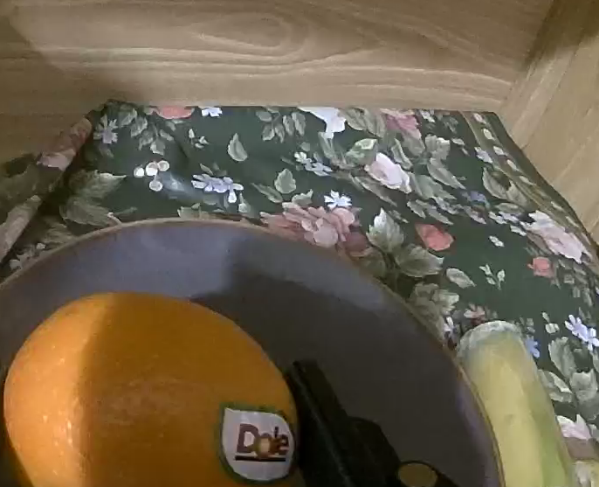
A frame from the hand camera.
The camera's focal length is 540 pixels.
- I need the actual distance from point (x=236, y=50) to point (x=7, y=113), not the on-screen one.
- roughly 14.5 centimeters
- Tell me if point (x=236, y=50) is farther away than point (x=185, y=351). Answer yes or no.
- yes
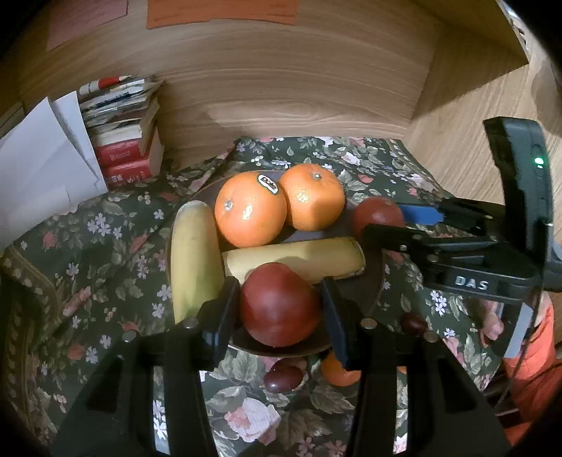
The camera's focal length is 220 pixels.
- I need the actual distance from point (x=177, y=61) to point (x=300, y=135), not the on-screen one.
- roughly 24.6 centimeters
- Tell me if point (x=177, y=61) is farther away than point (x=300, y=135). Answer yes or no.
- no
